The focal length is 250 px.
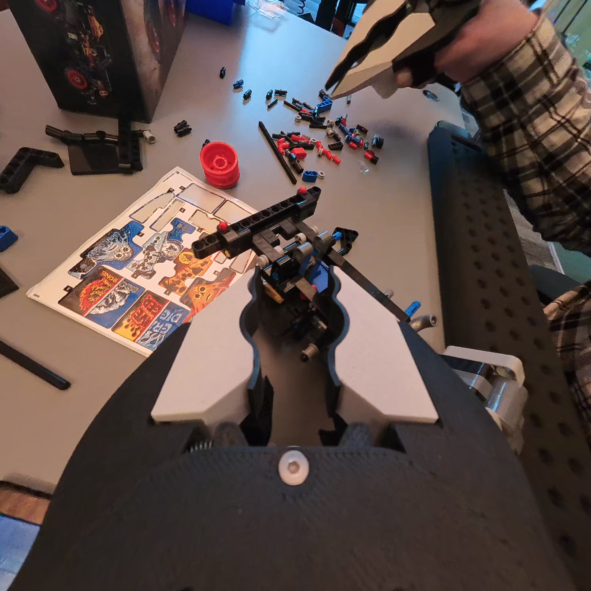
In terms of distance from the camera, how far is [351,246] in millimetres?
220

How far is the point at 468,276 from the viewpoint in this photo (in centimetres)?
22.3

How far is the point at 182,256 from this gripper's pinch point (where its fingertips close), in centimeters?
8.9

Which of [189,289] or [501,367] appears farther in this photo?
[189,289]

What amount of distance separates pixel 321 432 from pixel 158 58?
360 millimetres

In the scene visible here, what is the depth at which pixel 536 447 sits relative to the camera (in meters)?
0.163

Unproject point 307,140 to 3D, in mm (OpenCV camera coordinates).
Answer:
(14, -176, 283)

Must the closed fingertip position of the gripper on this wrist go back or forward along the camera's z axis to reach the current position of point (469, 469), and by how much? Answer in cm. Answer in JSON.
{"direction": "back", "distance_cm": 9.9}

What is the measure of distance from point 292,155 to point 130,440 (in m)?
0.269

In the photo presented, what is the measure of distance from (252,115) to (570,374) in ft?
1.314

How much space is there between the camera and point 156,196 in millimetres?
199

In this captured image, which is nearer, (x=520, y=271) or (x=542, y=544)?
(x=542, y=544)

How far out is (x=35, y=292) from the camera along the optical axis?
0.478ft

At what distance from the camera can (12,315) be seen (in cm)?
13.9

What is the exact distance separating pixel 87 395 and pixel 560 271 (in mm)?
2381

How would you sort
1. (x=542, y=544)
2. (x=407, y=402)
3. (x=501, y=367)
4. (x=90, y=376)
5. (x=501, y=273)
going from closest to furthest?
(x=542, y=544) < (x=407, y=402) < (x=501, y=367) < (x=90, y=376) < (x=501, y=273)

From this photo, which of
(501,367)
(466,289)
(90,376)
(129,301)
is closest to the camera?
(501,367)

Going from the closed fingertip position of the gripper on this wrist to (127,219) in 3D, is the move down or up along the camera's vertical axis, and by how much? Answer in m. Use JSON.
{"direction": "up", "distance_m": 0.041}

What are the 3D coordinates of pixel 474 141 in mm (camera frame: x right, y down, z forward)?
(275, -237, 380)

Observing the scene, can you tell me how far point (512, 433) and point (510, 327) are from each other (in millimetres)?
144

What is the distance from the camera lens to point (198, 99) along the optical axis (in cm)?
27.1

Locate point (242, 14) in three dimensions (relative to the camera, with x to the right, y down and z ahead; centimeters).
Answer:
(-8.6, -45.2, 40.0)

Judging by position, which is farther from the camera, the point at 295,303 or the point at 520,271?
the point at 520,271

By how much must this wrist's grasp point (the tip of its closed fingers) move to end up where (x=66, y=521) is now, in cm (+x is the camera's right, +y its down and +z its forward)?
(-4.2, 5.7, -10.6)

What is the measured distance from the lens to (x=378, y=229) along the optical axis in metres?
0.252

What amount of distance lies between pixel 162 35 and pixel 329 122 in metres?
0.191

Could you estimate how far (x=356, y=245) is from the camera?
234 mm
